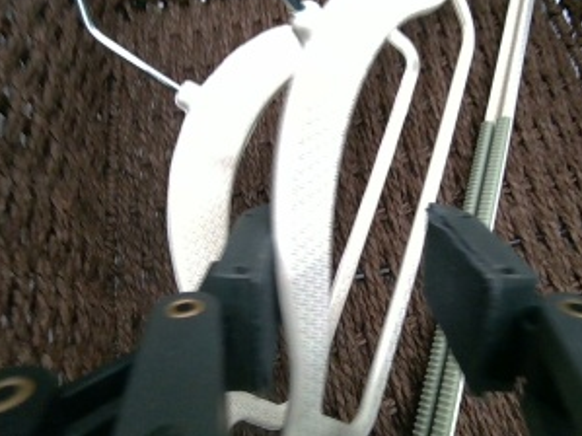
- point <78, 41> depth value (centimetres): 18.7
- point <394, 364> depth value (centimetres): 17.4
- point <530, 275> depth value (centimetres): 7.1
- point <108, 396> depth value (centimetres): 6.6
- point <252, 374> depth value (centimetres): 8.1
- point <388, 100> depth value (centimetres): 21.8
